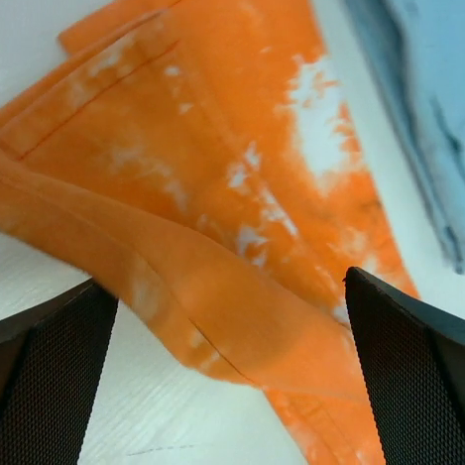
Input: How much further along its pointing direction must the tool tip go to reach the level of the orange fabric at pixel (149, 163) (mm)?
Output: Approximately 69 mm.
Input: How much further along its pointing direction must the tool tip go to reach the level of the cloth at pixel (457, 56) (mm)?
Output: Approximately 195 mm.
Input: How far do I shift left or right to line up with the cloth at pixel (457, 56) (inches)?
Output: About 6.5 in to the right.
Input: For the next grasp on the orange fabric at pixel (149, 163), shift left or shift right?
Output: Looks like left.
